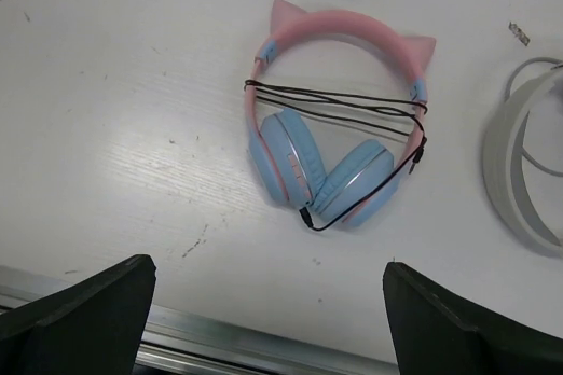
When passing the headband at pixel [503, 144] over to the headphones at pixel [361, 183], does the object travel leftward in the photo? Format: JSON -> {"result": "yes"}
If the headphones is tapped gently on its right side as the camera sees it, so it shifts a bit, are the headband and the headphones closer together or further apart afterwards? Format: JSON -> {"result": "further apart"}
